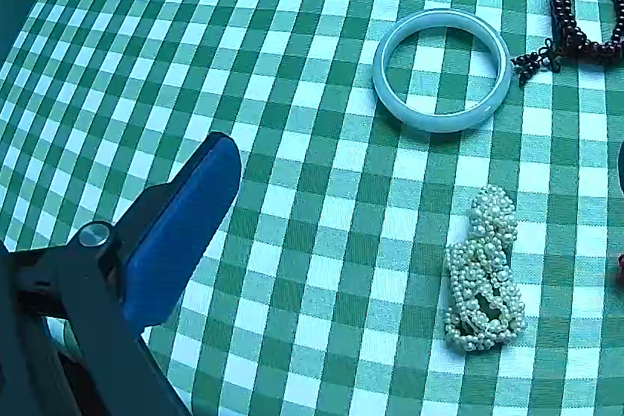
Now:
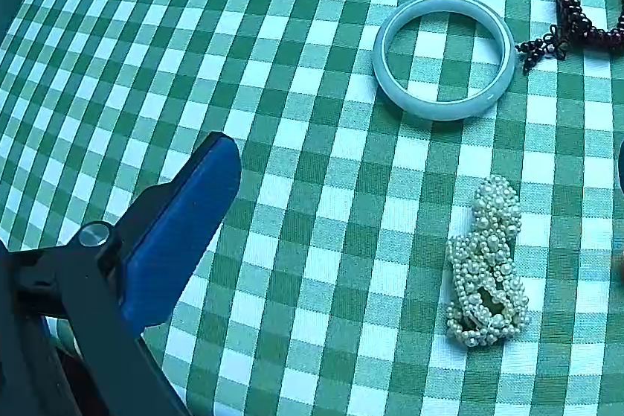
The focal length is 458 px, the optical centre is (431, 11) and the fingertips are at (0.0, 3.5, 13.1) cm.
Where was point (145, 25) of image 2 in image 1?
[150, 40]
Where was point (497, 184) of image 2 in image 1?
[493, 193]
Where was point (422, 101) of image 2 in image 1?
[420, 114]
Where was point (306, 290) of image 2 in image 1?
[308, 297]
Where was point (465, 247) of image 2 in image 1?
[462, 254]
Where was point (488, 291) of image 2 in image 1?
[485, 297]
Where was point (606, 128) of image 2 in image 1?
[600, 138]
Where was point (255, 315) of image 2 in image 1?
[259, 321]
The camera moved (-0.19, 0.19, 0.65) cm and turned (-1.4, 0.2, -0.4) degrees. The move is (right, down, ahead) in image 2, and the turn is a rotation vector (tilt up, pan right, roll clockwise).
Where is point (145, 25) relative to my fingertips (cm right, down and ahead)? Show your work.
Match in image 1: (150, 40)
Lens distortion: too large to triangulate
Depth ~ 24.0 cm
Right of the camera ~ -17.5 cm
Down from the camera ~ 0.9 cm
From the fingertips = (right, down, depth) - fingertips = (-17.5, 0.9, 24.0) - (0.0, 3.5, 13.1) = (-17.5, -2.6, 10.9) cm
Is that point where the fingertips would close? no
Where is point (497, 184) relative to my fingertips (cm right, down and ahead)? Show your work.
Match in image 1: (493, 193)
Lens distortion: small
With the camera's turn undone = (493, 193) rotated by (1.4, -0.2, 0.4) degrees = (490, 181)
Parallax in x = 490 - 497 = -7 px, too small to triangulate
Depth ~ 18.1 cm
Right of the camera ~ 2.8 cm
Down from the camera ~ 7.3 cm
From the fingertips = (right, down, depth) - fingertips = (2.8, 7.3, 18.1) - (0.0, 3.5, 13.1) = (2.8, 3.8, 5.0) cm
Is that point where the fingertips would close? no
